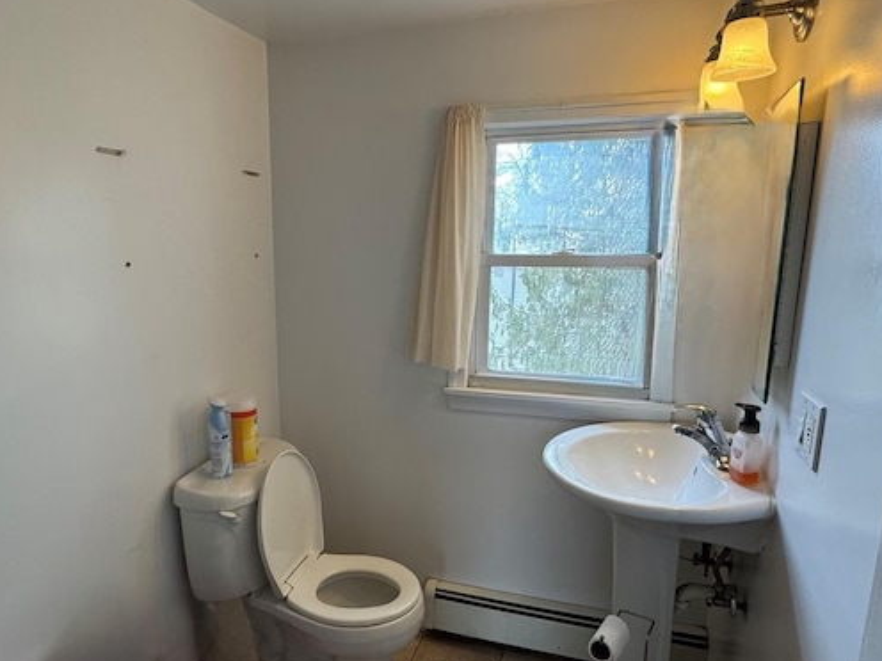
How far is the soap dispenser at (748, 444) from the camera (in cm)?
153.5
